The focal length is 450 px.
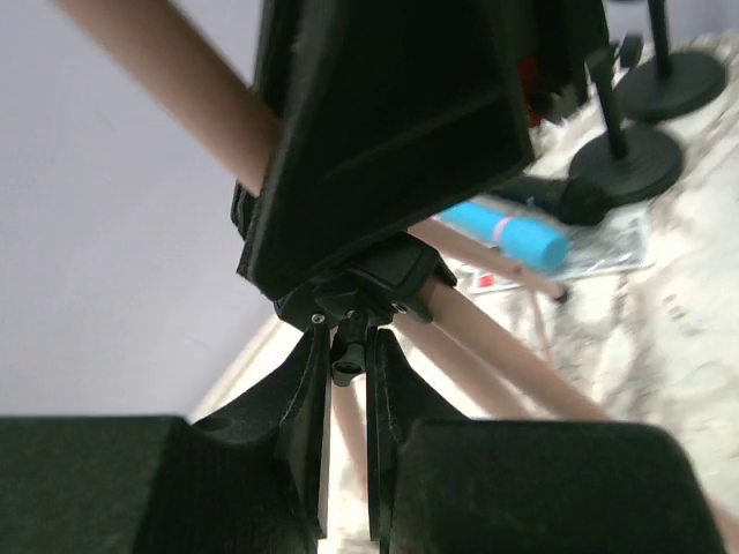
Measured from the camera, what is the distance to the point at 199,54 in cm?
9.5

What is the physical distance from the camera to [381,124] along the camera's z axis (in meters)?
0.104

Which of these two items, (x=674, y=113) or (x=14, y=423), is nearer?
(x=14, y=423)

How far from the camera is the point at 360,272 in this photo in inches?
5.10

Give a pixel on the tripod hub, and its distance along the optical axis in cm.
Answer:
(370, 283), 13.0 cm

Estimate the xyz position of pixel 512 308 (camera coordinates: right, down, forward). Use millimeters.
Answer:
(139, 26, 454)

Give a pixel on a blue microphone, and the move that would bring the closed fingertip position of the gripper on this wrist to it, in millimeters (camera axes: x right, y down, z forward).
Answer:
(508, 231), offset (143, -70, 307)

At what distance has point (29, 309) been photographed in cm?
47.9

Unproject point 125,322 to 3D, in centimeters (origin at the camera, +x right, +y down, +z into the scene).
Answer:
(-30.0, 4.8, 54.4)

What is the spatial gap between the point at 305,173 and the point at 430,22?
41mm

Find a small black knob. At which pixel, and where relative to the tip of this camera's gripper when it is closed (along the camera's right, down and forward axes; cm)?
(346,357), offset (-0.1, 0.3, -1.8)

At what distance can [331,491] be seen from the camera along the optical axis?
1.446 feet

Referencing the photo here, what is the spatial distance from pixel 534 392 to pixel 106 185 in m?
0.516

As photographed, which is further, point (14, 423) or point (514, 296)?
point (514, 296)

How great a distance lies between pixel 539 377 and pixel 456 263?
39.1 centimetres

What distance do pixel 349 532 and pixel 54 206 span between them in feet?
1.456

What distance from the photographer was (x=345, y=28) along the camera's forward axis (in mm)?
86

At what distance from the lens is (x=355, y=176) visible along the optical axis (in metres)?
0.110

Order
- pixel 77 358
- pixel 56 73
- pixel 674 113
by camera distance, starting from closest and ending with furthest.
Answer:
pixel 56 73, pixel 674 113, pixel 77 358

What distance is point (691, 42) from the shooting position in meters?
0.547
